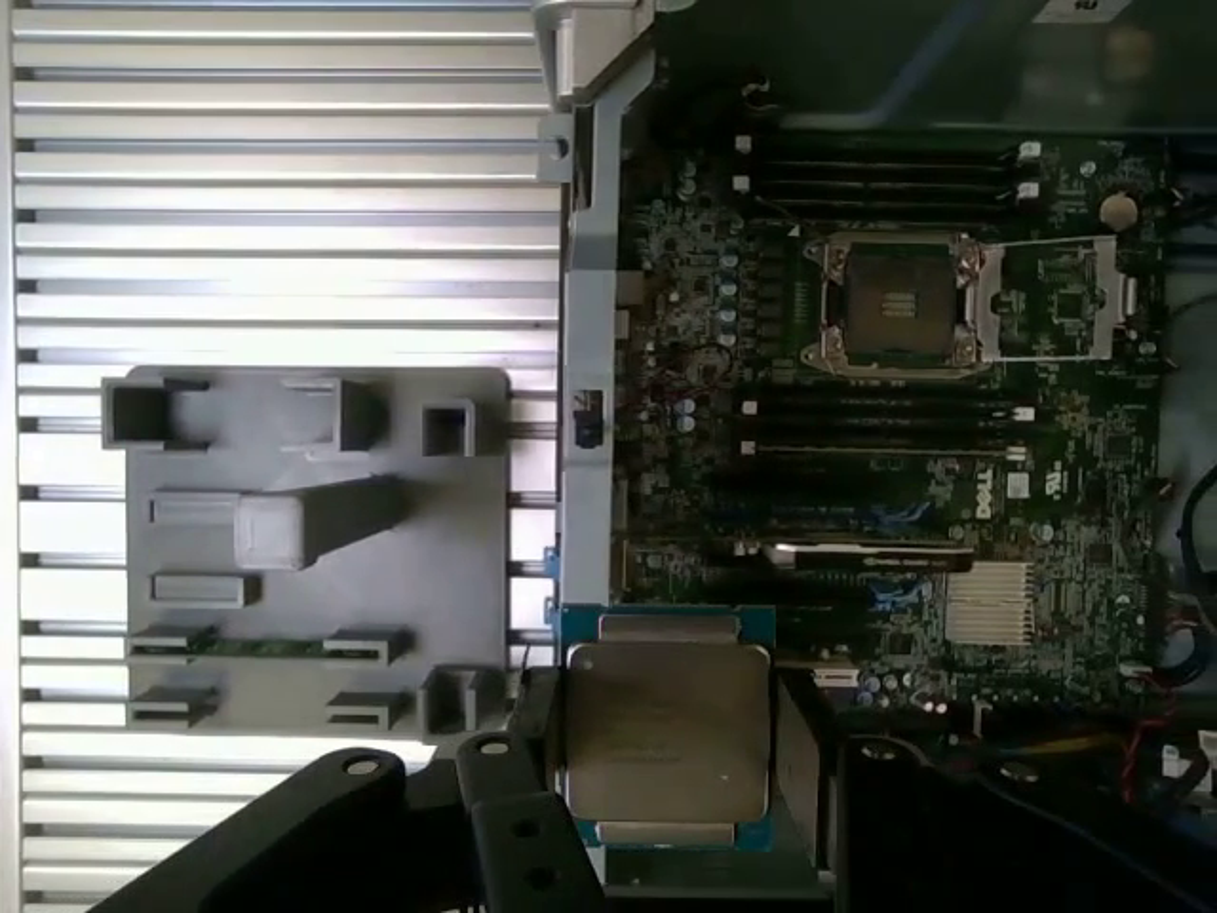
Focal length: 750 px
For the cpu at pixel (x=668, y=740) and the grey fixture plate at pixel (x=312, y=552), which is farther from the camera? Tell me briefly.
the grey fixture plate
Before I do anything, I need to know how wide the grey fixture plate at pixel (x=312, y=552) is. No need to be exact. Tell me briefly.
About 22 cm across.
